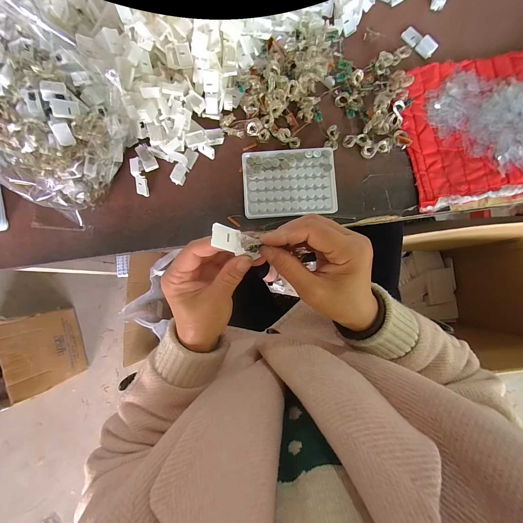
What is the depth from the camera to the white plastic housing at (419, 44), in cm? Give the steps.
Edges: (406, 29), (433, 53)
Actual size across the view ≈ 5.6 cm
Apparent size = √((433 - 406)² + (53 - 29)²) = 36 px
Focal length ≈ 250 px
Distance = focal length · actual size / apparent size = 250 · 5.6 / 36 = 38.9 cm
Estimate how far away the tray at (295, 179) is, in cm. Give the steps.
Edges: (243, 184), (336, 184)
Actual size across the view ≈ 13.4 cm
Apparent size = 336 - 243 = 93 px
Distance = focal length · actual size / apparent size = 250 · 13.4 / 93 = 36.0 cm
